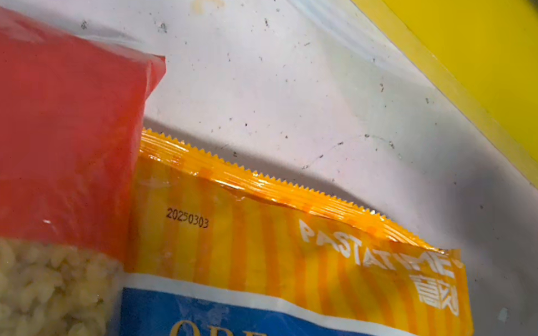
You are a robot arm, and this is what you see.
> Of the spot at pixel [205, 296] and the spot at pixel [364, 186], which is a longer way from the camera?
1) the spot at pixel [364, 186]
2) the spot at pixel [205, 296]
1)
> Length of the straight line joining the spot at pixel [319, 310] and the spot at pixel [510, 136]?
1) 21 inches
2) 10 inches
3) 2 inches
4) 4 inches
2)
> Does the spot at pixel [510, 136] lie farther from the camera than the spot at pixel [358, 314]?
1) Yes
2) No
1)
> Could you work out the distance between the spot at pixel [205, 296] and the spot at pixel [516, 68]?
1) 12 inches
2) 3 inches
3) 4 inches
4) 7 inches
1)
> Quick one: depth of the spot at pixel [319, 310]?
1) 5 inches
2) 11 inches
1)
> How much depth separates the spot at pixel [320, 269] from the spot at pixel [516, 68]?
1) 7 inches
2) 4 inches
1)
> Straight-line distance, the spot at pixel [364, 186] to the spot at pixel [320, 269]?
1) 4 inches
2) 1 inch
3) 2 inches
1)
